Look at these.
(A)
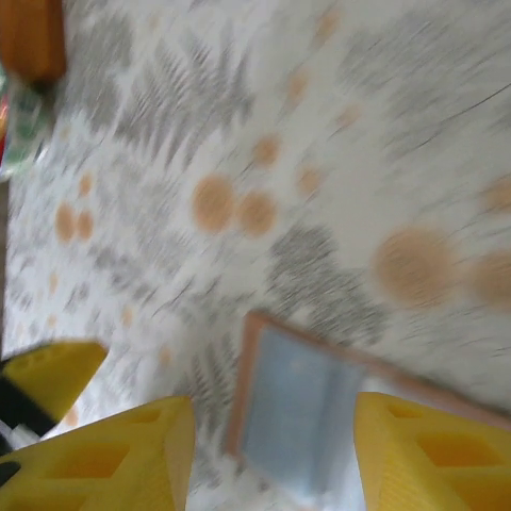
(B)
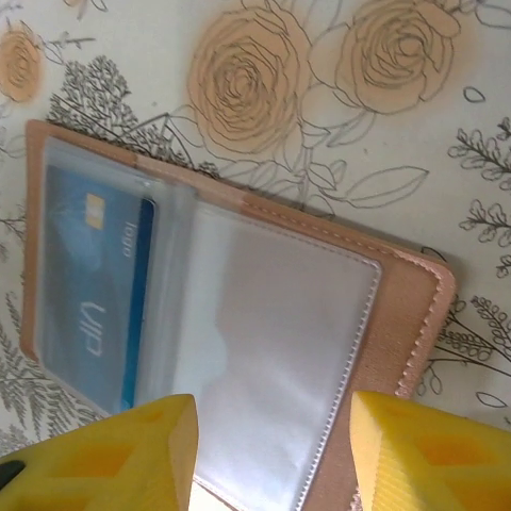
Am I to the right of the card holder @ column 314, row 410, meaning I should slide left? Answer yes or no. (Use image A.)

No

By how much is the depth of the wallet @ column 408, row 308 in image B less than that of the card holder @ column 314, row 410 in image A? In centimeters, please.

14.3

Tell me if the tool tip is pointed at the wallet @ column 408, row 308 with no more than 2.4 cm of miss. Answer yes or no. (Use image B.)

No

